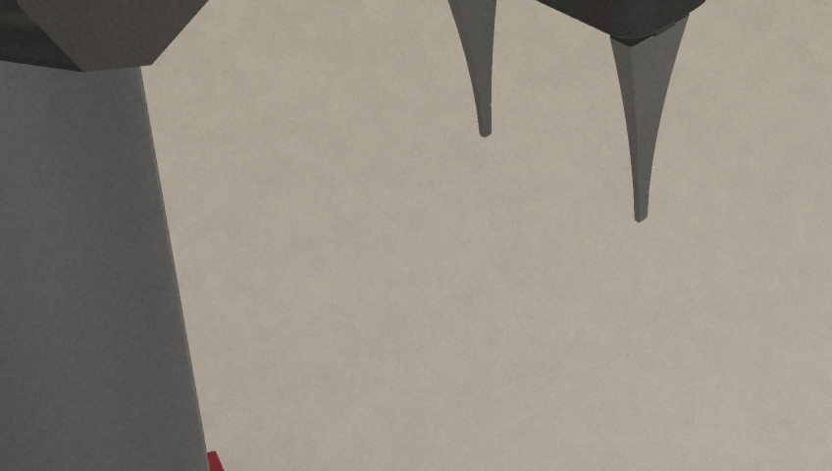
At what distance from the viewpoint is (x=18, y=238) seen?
0.901 ft

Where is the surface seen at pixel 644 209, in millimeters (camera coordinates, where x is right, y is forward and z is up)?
(98, 781, 11)

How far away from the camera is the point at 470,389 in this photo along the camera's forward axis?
0.885 metres

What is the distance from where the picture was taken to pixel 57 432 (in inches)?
11.80

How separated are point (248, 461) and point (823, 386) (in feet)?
0.917

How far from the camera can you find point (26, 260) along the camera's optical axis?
0.911 ft

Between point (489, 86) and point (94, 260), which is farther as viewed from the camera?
point (489, 86)

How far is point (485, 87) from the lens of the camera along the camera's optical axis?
2.723 ft

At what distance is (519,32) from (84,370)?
3.007ft

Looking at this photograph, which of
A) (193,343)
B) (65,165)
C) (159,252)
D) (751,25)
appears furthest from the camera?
(751,25)

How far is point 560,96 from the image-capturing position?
112.1 centimetres

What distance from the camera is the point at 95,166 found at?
28.0cm

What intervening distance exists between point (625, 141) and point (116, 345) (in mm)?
797

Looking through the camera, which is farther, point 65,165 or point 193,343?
point 193,343

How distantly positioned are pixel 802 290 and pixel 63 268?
0.711 m

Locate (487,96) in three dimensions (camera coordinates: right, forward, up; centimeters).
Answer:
(3.3, 83.4, 6.4)

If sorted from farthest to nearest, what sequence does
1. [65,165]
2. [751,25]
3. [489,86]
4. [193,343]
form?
1. [751,25]
2. [193,343]
3. [489,86]
4. [65,165]

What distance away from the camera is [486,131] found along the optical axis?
844 mm

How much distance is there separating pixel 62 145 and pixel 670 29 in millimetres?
481

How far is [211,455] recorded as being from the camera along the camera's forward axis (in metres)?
0.808

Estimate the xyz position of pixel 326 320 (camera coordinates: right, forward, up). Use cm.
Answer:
(-4.6, 93.5, -4.4)
